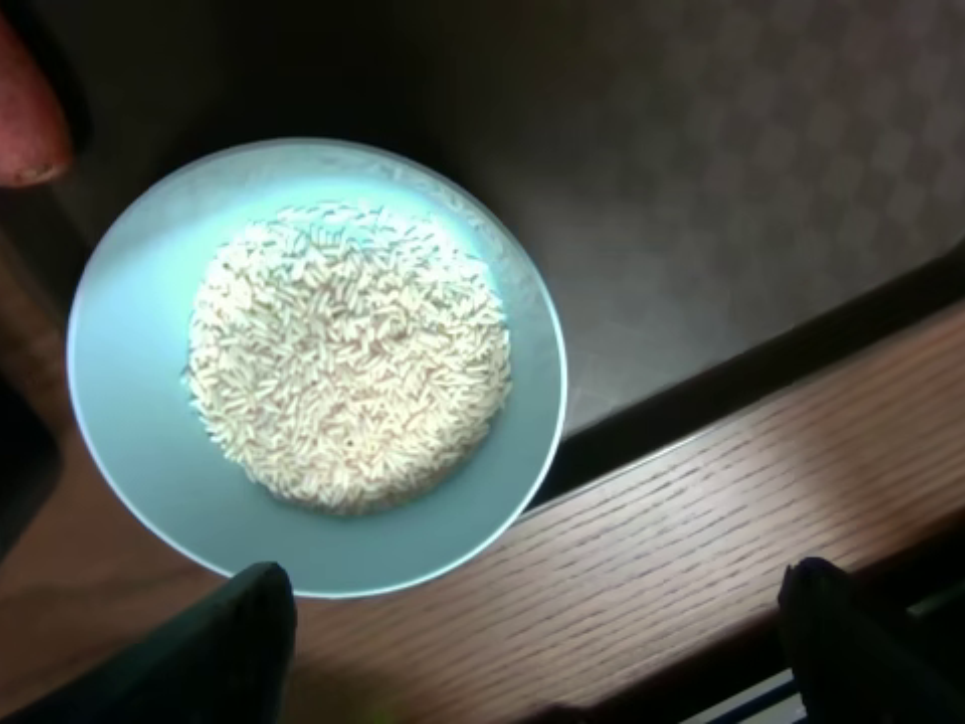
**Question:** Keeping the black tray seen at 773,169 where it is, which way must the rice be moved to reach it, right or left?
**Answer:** Right

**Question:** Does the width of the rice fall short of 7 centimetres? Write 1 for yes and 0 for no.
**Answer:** 0

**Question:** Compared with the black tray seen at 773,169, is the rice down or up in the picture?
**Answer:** Down

